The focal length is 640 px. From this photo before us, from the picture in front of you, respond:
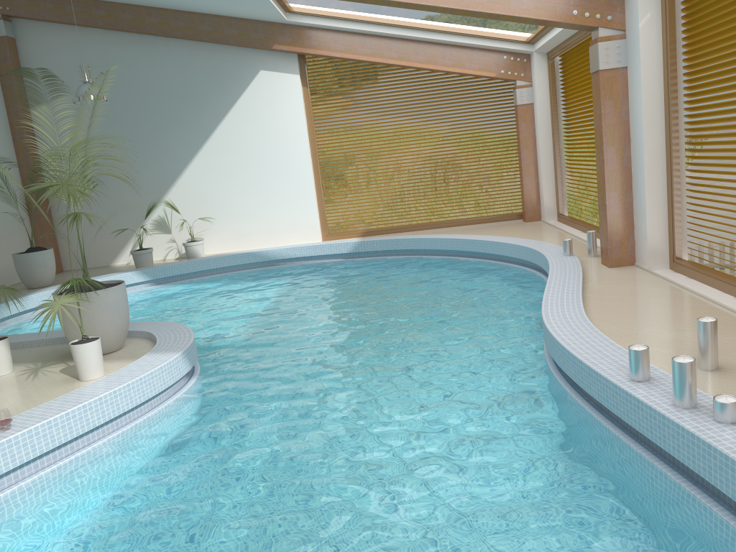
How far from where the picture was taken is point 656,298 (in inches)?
228

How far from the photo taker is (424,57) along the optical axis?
38.5ft

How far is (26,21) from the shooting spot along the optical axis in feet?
40.3

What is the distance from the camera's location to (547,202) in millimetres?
11779

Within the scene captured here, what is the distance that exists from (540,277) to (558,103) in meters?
4.49

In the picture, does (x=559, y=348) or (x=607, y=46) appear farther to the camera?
(x=607, y=46)

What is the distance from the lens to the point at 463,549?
294 cm

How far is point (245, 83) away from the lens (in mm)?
12292

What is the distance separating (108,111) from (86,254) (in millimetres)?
2927

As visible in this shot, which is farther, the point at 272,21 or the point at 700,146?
the point at 700,146

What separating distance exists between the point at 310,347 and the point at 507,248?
13.8 ft

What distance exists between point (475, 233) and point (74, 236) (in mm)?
8090

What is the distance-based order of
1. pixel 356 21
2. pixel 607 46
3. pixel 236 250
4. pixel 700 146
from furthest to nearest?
pixel 700 146, pixel 236 250, pixel 356 21, pixel 607 46

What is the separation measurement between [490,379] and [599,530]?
210 centimetres

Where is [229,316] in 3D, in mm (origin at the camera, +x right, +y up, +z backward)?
(-1811, -532, -8344)

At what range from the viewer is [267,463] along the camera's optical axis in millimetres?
4039

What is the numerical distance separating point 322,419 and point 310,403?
0.36 metres

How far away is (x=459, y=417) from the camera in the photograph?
4.38 metres

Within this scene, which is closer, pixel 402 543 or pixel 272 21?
pixel 402 543

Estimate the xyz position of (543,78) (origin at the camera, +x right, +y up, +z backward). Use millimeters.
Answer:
(3138, 3523, -11381)

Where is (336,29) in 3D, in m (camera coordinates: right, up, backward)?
(-0.57, 4.52, -11.71)

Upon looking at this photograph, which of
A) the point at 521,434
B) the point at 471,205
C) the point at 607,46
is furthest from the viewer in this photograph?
the point at 471,205

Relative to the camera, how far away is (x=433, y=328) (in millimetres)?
6626
